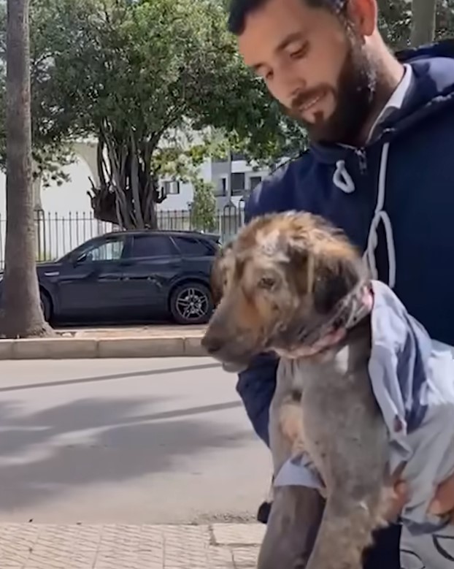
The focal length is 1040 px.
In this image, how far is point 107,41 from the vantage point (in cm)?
2286

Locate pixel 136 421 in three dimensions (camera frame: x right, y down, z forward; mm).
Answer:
(-825, 1246, 9484)

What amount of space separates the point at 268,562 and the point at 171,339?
38.7 ft

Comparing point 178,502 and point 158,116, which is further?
point 158,116

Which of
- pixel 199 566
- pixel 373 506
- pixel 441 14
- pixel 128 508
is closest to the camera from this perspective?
pixel 373 506

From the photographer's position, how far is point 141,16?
73.8ft

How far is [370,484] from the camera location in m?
1.74

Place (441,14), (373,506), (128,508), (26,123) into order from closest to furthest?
(373,506)
(128,508)
(26,123)
(441,14)

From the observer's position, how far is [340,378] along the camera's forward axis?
5.87 feet

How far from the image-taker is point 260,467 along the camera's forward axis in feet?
25.5

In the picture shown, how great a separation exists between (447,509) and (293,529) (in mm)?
283

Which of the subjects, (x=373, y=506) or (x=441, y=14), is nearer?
(x=373, y=506)

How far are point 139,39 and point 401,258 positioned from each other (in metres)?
21.2

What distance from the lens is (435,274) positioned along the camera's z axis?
6.53ft

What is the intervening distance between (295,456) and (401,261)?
17.0 inches

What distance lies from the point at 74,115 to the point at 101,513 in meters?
17.6

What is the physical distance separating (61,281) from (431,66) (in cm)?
1544

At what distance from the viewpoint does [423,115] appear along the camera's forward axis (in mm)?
2037

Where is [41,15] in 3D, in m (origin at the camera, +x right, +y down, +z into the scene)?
(-4.15, -6.03, 23.45)

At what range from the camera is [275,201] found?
7.09 feet

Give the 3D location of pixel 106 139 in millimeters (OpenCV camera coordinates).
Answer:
(-2797, -3347, 24188)

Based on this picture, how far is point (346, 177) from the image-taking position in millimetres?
2080

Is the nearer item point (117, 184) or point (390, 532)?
point (390, 532)
